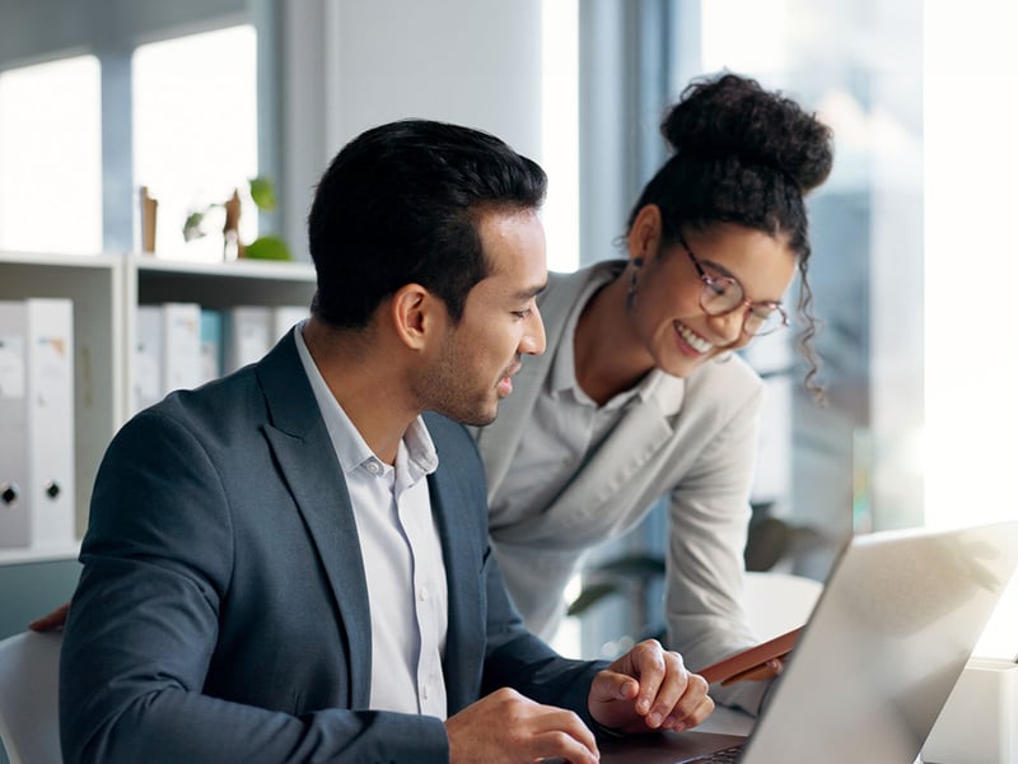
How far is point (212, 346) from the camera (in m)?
2.62
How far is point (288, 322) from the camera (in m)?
2.68
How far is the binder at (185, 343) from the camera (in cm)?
252.0
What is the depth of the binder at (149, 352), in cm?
248.2
